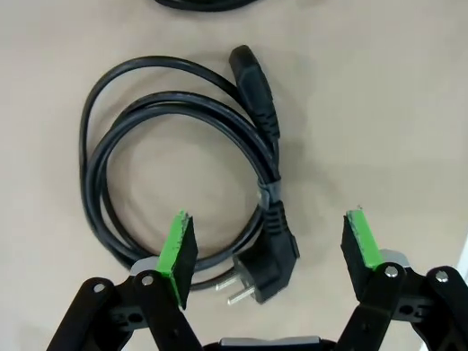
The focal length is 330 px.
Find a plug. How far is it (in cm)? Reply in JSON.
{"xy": [253, 86], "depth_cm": 18.5}
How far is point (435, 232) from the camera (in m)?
0.223
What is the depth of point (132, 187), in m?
0.227
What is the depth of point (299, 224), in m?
0.226
